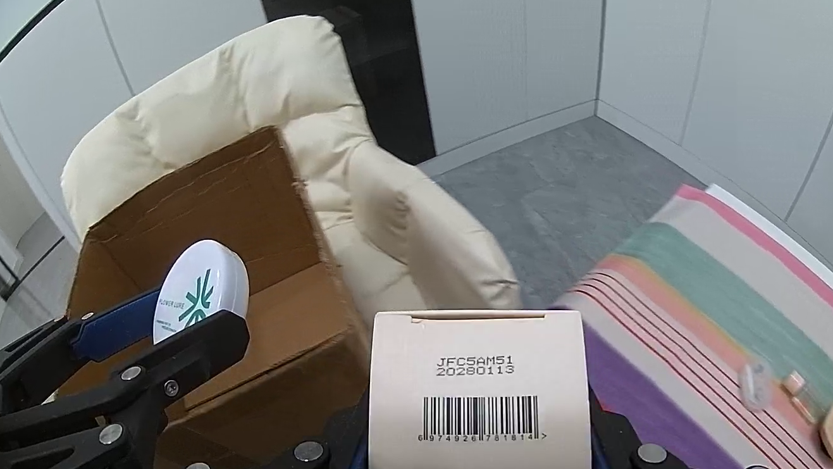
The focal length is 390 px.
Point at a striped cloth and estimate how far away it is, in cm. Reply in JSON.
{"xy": [707, 287], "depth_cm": 39.5}
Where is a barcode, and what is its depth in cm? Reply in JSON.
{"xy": [510, 416], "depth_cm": 8.2}
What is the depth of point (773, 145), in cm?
87.7
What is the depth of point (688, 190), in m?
0.51
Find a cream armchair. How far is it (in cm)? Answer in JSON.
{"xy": [405, 245], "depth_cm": 46.5}
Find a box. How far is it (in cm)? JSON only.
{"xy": [303, 368], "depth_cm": 18.8}
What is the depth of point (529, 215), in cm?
116.0
